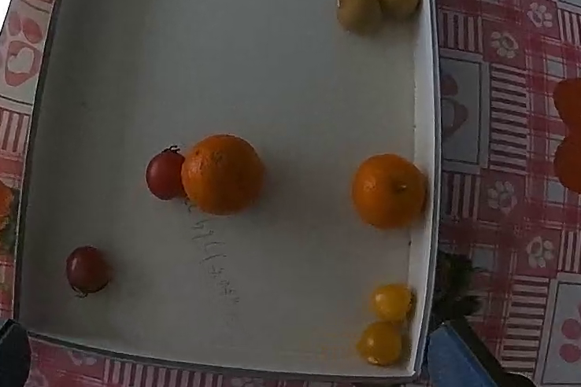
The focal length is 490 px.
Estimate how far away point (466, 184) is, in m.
0.256
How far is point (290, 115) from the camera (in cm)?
27.0
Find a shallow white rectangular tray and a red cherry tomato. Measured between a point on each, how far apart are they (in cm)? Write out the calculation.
Shallow white rectangular tray: at (194, 20), depth: about 28.4 cm
Red cherry tomato: at (164, 168), depth: about 25.2 cm
Offset across the image: about 9.2 cm
Depth offset = 28.4 - 25.2 = 3.2 cm
Distance = sqrt(offset across the image^2 + depth offset^2) = sqrt(9.2^2 + 3.2^2) = 9.7 cm
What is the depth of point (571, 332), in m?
0.234
